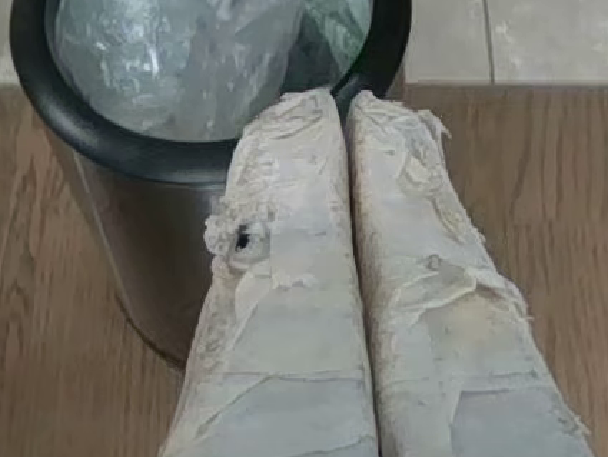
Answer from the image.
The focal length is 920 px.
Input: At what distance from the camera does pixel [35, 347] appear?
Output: Approximately 0.739 meters.
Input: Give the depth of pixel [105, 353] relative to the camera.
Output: Approximately 0.737 meters.
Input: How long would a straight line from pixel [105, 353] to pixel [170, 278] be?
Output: Approximately 0.216 meters.
